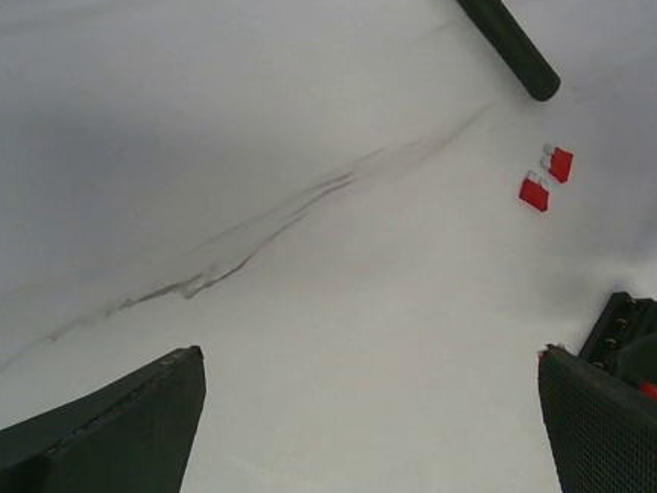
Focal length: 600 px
Tell me the distance between the camera and the spot at pixel 525,185. [inches]
Answer: 12.8
Tell me the distance between the camera and the spot at pixel 589,229. [inches]
Answer: 13.5
Tell me the distance between the camera and the spot at pixel 357,187. [inches]
Answer: 11.0
Tell me the distance between the camera and the spot at pixel 211,392. [inches]
Answer: 9.3
Tell me the distance between the camera and the spot at pixel 502,372. [inches]
Answer: 11.7
Tell me the distance between the camera and the spot at pixel 210,137. [inches]
Answer: 10.0
camera to the spot at pixel 472,255 distance pls
[inches]
Answer: 11.9
what is distance between the spot at pixel 589,229 and the spot at pixel 472,255
[inches]
Answer: 3.6
